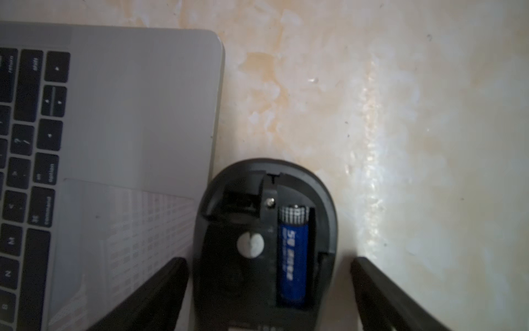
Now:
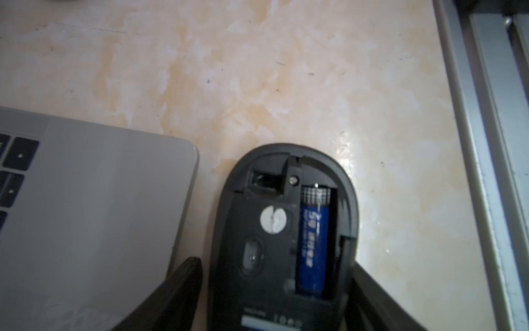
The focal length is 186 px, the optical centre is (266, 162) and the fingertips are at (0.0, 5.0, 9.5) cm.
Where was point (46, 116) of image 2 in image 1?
[68, 25]
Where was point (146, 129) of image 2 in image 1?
[164, 26]
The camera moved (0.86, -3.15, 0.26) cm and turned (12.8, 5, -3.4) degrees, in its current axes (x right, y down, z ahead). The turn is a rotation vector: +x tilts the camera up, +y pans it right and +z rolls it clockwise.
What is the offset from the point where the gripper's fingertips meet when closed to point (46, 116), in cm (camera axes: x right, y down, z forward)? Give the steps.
Match in image 1: (68, 25)
Lens distortion: small
Corrected for the turn = (68, 25) rotated by (-12.8, -5, 3.4) degrees = (69, 61)
Disparity in y = 61 - 116 = -55 px
Pixels from centre = 61 - 162 = -101 px
Depth = (focal length * move down - pixels from centre * move ahead) / disparity = (186 * (-3.15) - (-101) * 0.26) / (-55) = (-585.9 - (-26.26)) / (-55) = -559.64 / (-55) = 10.2 cm
Right of the camera = (x - centre x) * depth / focal length = (46 - 266) * 10.2 / 186 = -12.1 cm
Down from the camera = (y - centre y) * depth / focal length = (116 - 162) * 10.2 / 186 = -2.5 cm
Offset = (right, down, depth) - fingertips = (-12.1, -2.5, 10.2) - (0.0, 5.0, 9.5) = (-12.1, -7.5, 0.7) cm
Would closing now pinch that exact spot? no
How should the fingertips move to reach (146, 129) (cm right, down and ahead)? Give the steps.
Match in image 1: (164, 26)
Lens distortion: small, but non-square pixels can throw off triangulation
Depth ~ 11.6 cm
Right of the camera = (x - centre x) * depth / focal length = (146 - 266) * 11.6 / 186 = -7.5 cm
Down from the camera = (y - centre y) * depth / focal length = (129 - 162) * 11.6 / 186 = -2.1 cm
Offset = (right, down, depth) - fingertips = (-7.5, -2.1, 11.6) - (0.0, 5.0, 9.5) = (-7.5, -7.1, 2.1) cm
Would closing now pinch that exact spot? no
